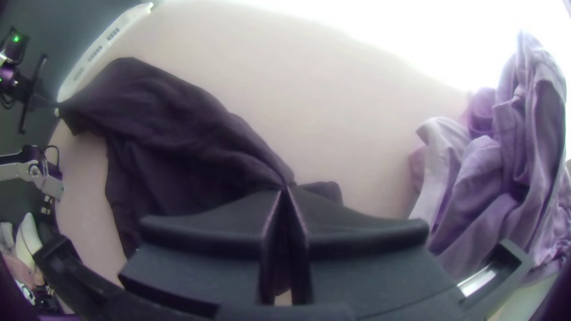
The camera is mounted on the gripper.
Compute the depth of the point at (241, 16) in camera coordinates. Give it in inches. 15.3
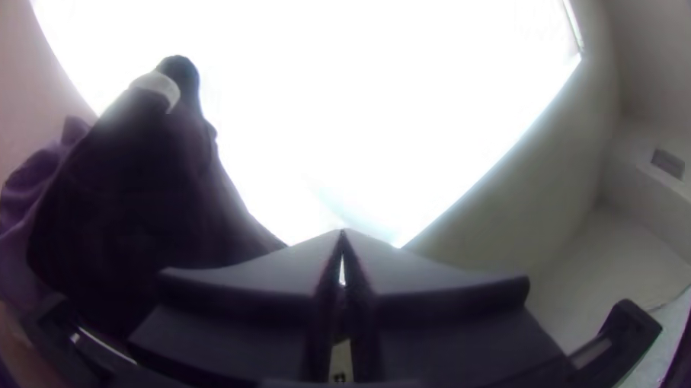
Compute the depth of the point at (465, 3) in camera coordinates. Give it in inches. 17.9
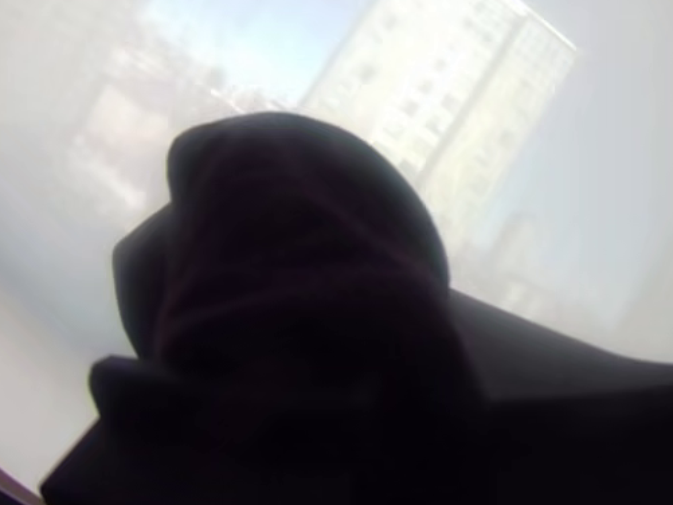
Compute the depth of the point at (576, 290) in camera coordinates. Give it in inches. 20.3
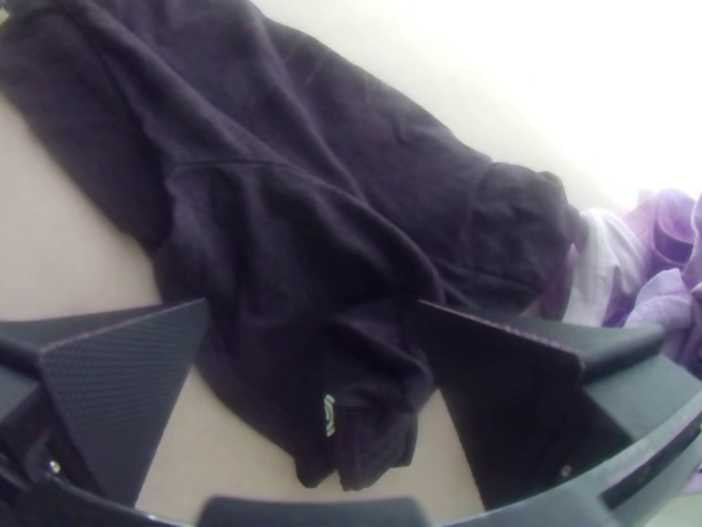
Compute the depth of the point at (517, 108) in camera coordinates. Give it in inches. 10.1
